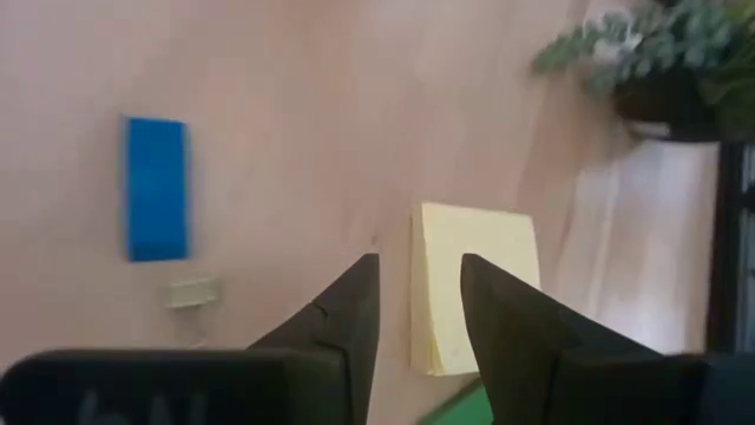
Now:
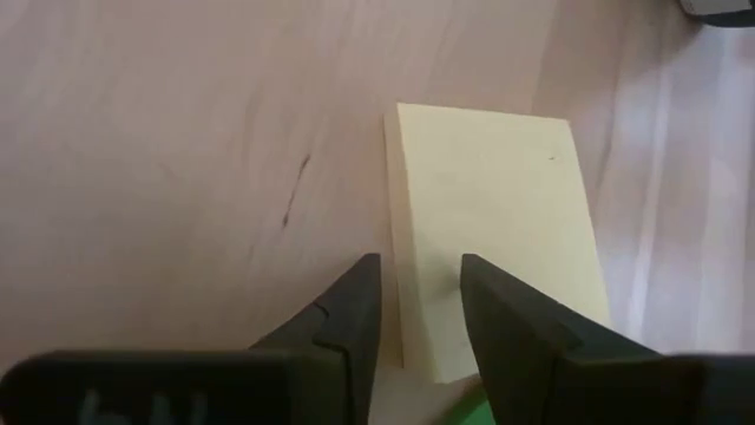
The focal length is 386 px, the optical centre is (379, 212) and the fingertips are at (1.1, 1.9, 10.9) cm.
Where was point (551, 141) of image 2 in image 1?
[517, 230]
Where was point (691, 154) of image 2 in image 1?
[634, 229]
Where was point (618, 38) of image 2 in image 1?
[579, 147]
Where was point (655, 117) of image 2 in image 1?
[605, 201]
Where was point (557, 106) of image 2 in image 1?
[531, 199]
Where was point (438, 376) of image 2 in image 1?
[440, 369]
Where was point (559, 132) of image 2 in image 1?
[523, 224]
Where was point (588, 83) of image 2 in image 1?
[555, 179]
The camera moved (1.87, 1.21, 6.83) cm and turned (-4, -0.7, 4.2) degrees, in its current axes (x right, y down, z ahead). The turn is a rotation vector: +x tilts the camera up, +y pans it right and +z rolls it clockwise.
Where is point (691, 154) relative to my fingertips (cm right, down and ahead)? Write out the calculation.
In image 1: (634, 229)
Lens distortion: small
Corrected for the turn = (634, 229) rotated by (4, 0.7, -4.2) degrees = (641, 183)
Parallax in x = 641 - 691 = -50 px
Pixels from centre = 641 - 379 = 262 px
Depth = (focal length * move right - pixels from centre * move ahead) / parallax = (386 * 1.87 - 262 * 6.83) / (-50) = (721.82 - 1789.46) / (-50) = -1067.64 / (-50) = 21.4 cm
Right of the camera ~ 17.6 cm
Down from the camera ~ -3.3 cm
Offset = (right, down, depth) - fingertips = (17.6, -3.3, 21.4) - (1.1, 1.9, 10.9) = (16.5, -5.2, 10.5) cm
Between the fingers? no
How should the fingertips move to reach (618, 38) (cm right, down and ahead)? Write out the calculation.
In image 1: (579, 147)
Lens distortion: small
Corrected for the turn = (579, 147) rotated by (4, 0.7, -4.2) degrees = (582, 103)
Parallax in y = 103 - 38 = 65 px
Pixels from centre = 103 - 212 = -109 px
Depth = (focal length * move down - pixels from centre * move ahead) / parallax = (386 * 1.21 - (-109) * 6.83) / 65 = (467.06 - (-744.47)) / 65 = 1211.53 / 65 = 18.6 cm
Right of the camera ~ 11.7 cm
Down from the camera ~ -8.5 cm
Offset = (right, down, depth) - fingertips = (11.7, -8.5, 18.6) - (1.1, 1.9, 10.9) = (10.6, -10.4, 7.7) cm
Between the fingers? no
